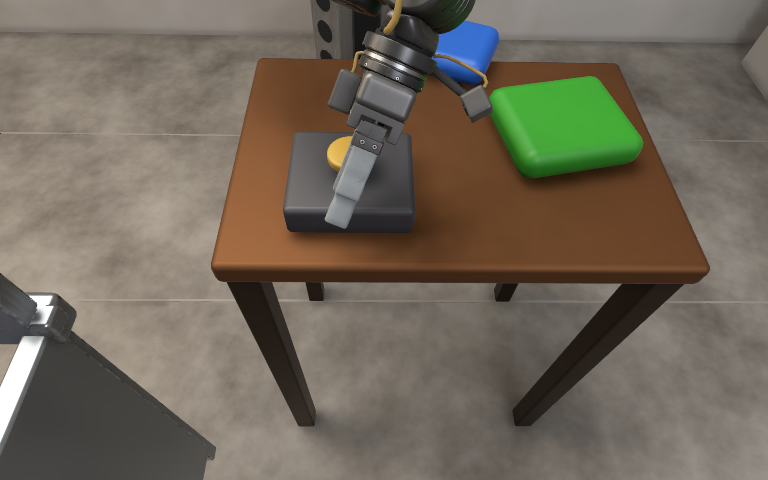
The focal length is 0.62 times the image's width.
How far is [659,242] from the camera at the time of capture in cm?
61.5

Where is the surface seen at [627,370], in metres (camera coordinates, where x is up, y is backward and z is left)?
(-0.364, -1.347, -0.679)

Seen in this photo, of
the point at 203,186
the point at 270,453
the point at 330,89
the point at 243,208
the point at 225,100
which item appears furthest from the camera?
the point at 225,100

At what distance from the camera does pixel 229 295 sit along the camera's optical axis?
1.45m

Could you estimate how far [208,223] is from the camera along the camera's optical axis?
1.60 metres

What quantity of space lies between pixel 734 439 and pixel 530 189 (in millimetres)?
1088

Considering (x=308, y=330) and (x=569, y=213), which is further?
(x=308, y=330)

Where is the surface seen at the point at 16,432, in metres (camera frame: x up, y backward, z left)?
(-0.127, -0.318, 0.242)

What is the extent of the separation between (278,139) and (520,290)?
1.01 m

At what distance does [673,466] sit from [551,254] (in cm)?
96.7

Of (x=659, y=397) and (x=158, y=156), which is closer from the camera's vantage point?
(x=659, y=397)

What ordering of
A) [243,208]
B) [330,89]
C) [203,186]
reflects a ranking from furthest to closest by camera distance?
1. [203,186]
2. [330,89]
3. [243,208]

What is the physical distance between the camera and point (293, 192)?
1.924ft

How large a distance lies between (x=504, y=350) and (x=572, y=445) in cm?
28.8

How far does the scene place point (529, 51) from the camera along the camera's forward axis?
2182 millimetres

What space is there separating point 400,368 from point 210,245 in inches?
28.51

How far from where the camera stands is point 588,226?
0.63m

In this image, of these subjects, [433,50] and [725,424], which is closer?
[433,50]

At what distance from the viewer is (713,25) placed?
2.18 metres

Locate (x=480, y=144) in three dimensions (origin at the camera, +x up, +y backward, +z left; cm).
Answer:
(14.0, -70.8, -14.1)

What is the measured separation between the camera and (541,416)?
1271 mm

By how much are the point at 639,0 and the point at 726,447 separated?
5.873 ft

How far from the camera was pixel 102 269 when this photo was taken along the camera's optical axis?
1494mm
